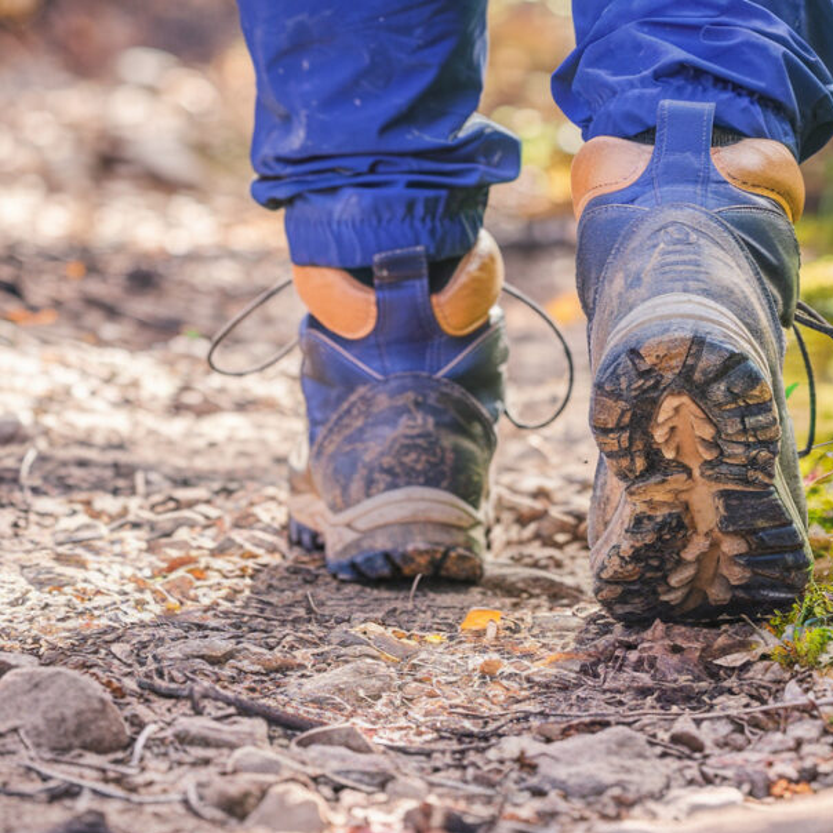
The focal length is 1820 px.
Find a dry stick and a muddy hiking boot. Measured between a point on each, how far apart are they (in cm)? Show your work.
Dry stick: at (232, 702), depth ≈ 81.7 cm
Muddy hiking boot: at (693, 370), depth ≈ 81.9 cm
Offset across the image ≈ 25.5 cm
Depth offset = 81.9 − 81.7 = 0.2 cm
Total distance = √(offset across the image² + depth offset²) = √(25.5² + 0.2²) = 25.5 cm
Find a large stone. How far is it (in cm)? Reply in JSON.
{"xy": [601, 764], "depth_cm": 76.9}
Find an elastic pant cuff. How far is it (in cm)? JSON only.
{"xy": [694, 90], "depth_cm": 91.3}
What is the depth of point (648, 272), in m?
0.863
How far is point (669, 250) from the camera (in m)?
0.871
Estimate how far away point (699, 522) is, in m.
0.873
